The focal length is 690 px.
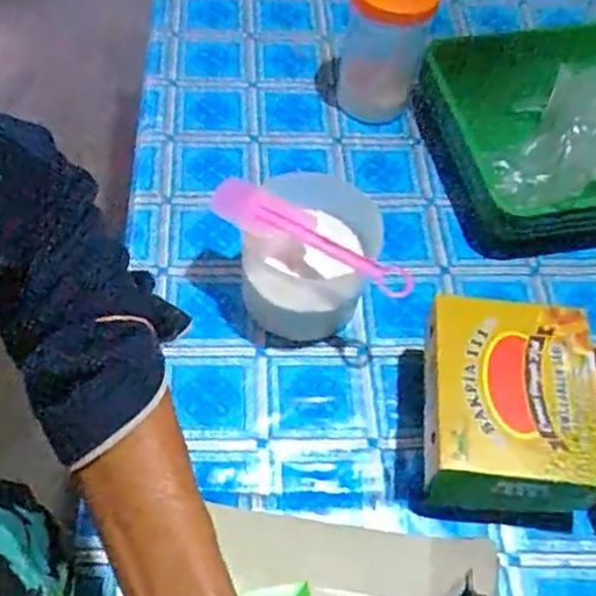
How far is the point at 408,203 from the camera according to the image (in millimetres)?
801

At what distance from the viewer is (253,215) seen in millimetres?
616

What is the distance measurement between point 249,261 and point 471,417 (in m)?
0.231

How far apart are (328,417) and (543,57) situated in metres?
0.511

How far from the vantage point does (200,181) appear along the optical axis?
805mm

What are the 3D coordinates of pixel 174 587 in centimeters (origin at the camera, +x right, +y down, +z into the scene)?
(-5.3, 12.5, 29.3)

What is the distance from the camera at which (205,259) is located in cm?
71.3

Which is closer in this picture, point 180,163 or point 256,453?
point 256,453

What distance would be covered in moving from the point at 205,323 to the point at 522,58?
1.591 ft

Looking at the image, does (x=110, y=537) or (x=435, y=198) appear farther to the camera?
(x=435, y=198)

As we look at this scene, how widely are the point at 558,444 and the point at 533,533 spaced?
0.090 m

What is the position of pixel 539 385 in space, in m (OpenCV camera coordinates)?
(0.189, 0.068, 0.547)

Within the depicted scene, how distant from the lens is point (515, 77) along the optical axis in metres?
0.826

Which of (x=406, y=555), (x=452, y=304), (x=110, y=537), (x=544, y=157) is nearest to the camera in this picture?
(x=110, y=537)

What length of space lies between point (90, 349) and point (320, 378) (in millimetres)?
359

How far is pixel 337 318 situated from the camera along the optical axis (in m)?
0.703

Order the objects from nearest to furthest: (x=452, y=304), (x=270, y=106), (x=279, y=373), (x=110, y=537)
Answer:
1. (x=110, y=537)
2. (x=452, y=304)
3. (x=279, y=373)
4. (x=270, y=106)

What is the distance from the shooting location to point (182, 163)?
0.818 metres

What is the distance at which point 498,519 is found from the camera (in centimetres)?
56.8

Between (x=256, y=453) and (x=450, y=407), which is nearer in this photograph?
(x=450, y=407)

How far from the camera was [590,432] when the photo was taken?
52.8 cm

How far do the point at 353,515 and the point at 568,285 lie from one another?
1.139 feet

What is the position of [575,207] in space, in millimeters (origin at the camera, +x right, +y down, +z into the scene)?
(288, -94, 731)
